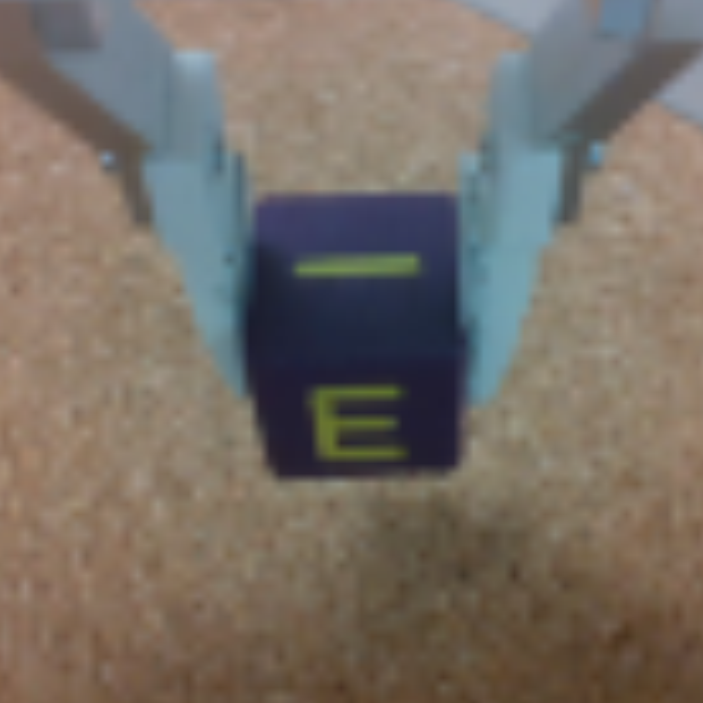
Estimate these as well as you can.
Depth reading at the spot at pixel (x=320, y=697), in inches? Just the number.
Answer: 9
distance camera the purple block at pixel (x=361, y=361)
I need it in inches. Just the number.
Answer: 7
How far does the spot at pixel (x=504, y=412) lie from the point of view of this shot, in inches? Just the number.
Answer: 10
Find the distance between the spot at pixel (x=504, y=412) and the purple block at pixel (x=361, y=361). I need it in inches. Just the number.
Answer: 4
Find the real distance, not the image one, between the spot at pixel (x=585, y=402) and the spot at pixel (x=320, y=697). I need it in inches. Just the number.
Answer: 4
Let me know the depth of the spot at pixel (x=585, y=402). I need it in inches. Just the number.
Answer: 11
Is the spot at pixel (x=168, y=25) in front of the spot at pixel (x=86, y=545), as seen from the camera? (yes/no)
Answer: no
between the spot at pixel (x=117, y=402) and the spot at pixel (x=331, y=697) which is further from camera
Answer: spot at pixel (x=117, y=402)
